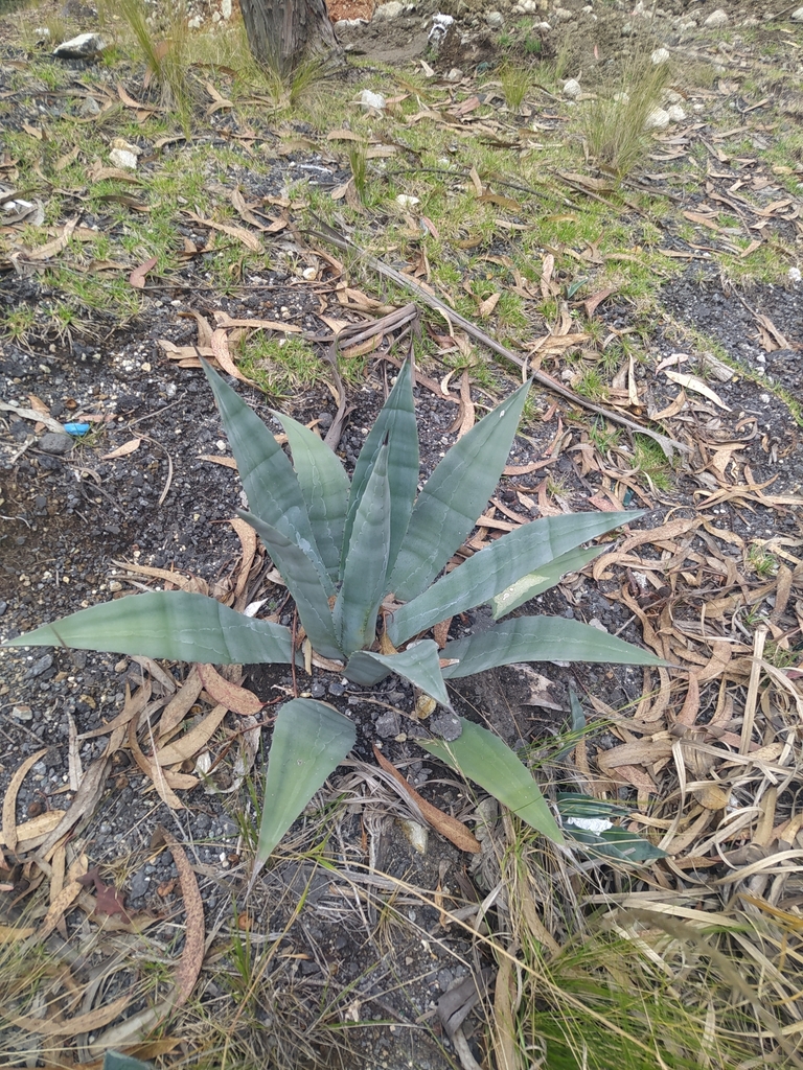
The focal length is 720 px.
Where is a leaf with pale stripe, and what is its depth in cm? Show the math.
Location: (499, 570)
Edges: (388, 629), (638, 511)
Apparent span = sqrt((638 - 388)^2 + (629 - 511)^2) = 276 px
Actual span ≈ 33.3 cm
Depth = focal length * actual span / apparent span = 720 * 33.3 / 276 = 86.9 cm
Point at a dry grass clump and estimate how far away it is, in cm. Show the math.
Location: (624, 118)
Edges: (599, 166), (651, 61)
Apparent span = sqrt((651 - 599)^2 + (166 - 61)^2) = 117 px
Actual span ≈ 31.1 cm
Depth = focal length * actual span / apparent span = 720 * 31.1 / 117 = 191.4 cm
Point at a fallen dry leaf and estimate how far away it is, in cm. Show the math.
Location: (192, 922)
Edges: (171, 834), (186, 1000)
Apparent span = sqrt((186 - 171)^2 + (1000 - 834)^2) = 167 px
Actual span ≈ 18.5 cm
Depth = focal length * actual span / apparent span = 720 * 18.5 / 167 = 79.8 cm
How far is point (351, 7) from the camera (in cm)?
250.2
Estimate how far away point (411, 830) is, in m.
0.896
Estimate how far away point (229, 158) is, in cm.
163.4
